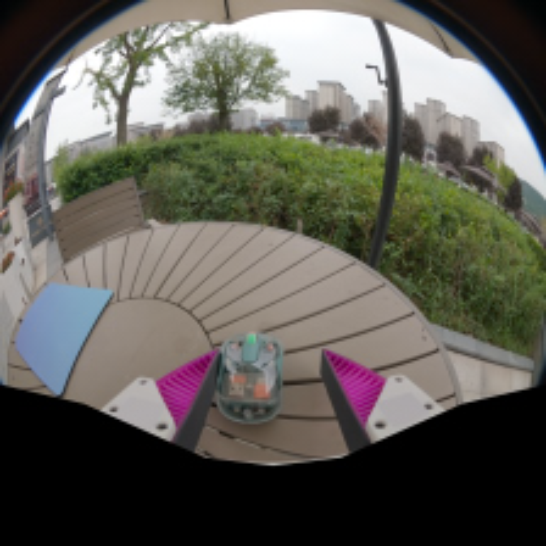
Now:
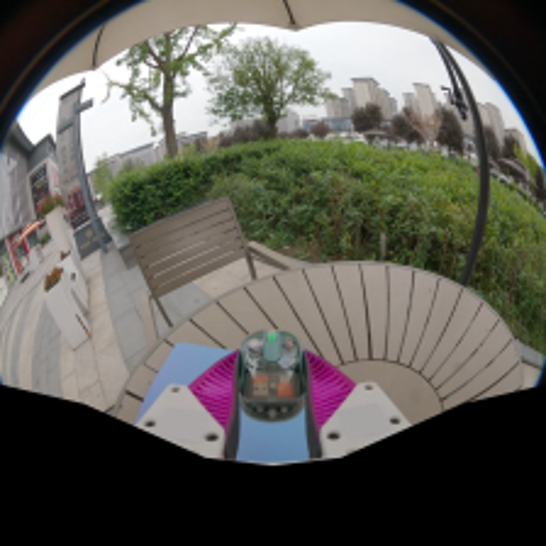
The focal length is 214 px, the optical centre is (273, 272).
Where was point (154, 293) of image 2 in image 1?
[66, 265]
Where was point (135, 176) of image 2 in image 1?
[81, 163]
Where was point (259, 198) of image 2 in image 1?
[186, 186]
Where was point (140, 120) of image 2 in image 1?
[99, 108]
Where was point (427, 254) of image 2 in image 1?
[345, 240]
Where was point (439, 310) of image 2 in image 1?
[274, 263]
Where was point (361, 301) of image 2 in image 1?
[184, 251]
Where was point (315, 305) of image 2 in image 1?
[142, 255]
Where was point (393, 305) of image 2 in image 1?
[214, 255]
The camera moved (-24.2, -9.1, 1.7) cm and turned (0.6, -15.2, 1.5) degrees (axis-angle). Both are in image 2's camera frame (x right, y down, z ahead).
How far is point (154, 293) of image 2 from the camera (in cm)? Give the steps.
Match in image 1: (66, 265)
Lens distortion: too large to triangulate
Depth ≈ 77.5 cm
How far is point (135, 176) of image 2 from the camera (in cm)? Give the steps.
Match in image 1: (81, 163)
Lens distortion: too large to triangulate
Depth ≈ 228.5 cm
